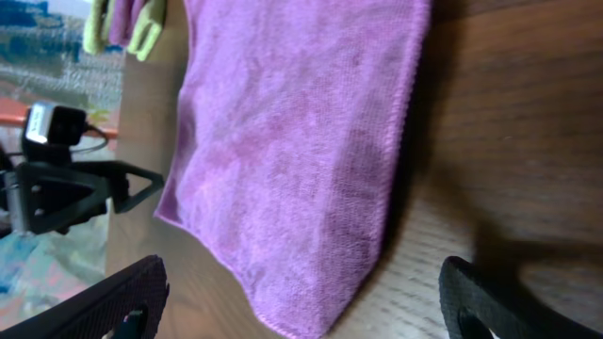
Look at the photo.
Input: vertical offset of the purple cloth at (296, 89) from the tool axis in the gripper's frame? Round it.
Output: 4 centimetres up
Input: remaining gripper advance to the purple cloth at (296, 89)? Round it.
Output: 10 centimetres
